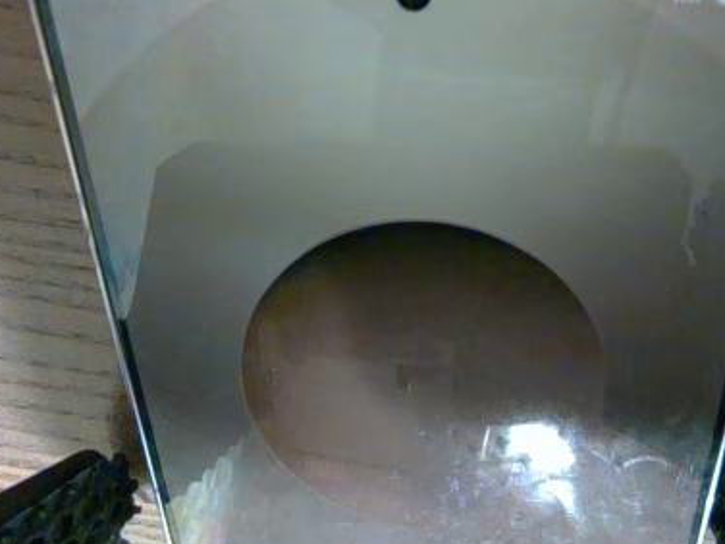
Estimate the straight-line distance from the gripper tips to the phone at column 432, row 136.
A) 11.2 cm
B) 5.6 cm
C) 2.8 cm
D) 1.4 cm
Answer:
B
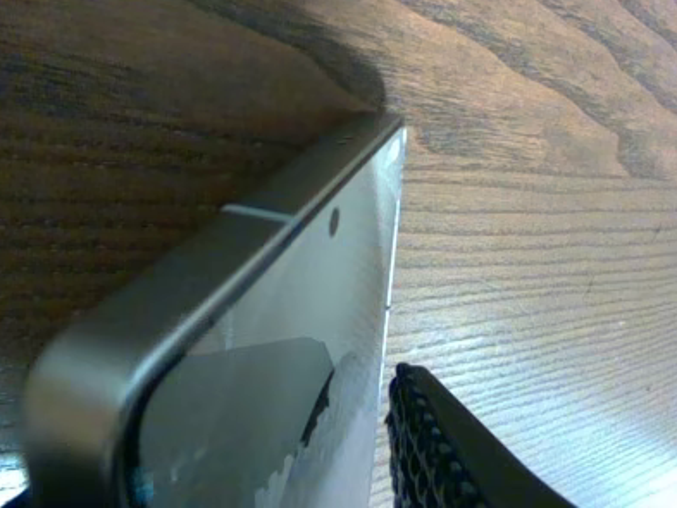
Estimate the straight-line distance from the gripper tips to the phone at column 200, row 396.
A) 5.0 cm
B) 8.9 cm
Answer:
A
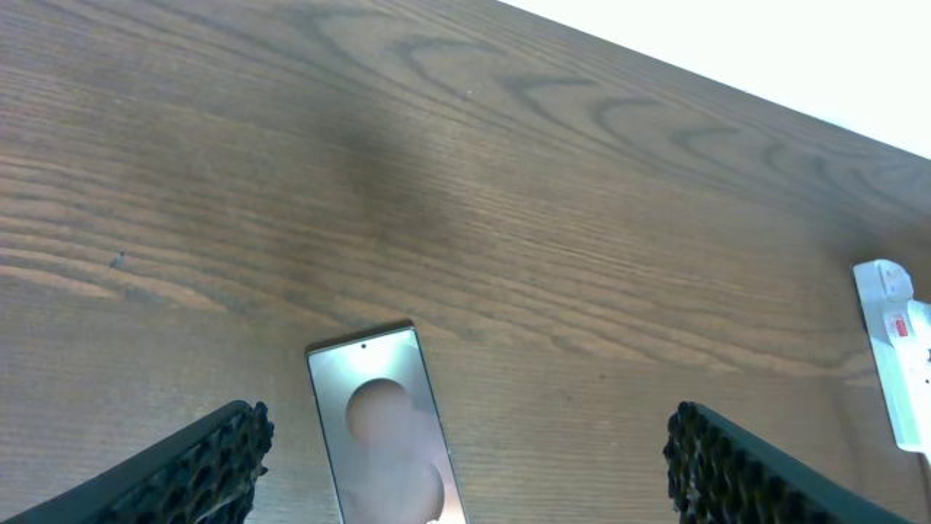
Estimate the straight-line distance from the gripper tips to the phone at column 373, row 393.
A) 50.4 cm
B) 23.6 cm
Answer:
B
